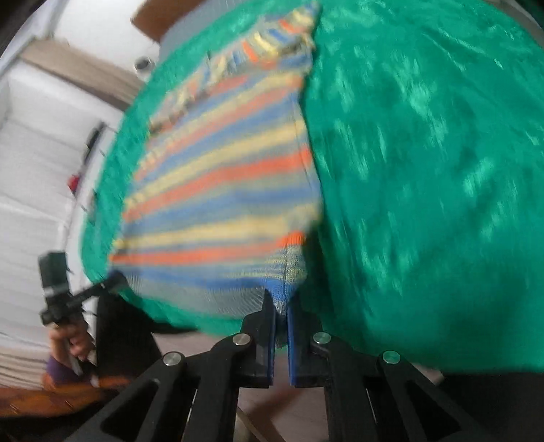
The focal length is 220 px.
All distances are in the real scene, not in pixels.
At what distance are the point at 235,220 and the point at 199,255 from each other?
62 mm

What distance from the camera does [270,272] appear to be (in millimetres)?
116

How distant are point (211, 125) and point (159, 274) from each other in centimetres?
21.3

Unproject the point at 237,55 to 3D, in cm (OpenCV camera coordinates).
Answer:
(-6.4, -30.1, 31.9)

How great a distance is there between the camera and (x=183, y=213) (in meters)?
0.26

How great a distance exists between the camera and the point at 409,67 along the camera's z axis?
0.14 meters

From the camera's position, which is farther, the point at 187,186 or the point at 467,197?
the point at 187,186

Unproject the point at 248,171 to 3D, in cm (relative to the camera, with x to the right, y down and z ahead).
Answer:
(-2.2, -4.7, 20.5)

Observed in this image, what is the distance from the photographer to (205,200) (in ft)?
0.77

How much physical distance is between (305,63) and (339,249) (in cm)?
21.7

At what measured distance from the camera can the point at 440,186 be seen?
0.365ft

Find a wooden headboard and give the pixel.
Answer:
[156,15]

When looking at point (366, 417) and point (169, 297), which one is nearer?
point (366, 417)

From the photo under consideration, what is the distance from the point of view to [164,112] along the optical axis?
417 millimetres

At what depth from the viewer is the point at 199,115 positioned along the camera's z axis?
0.987 feet

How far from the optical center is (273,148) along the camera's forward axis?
0.19 meters

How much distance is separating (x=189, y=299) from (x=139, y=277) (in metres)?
0.14
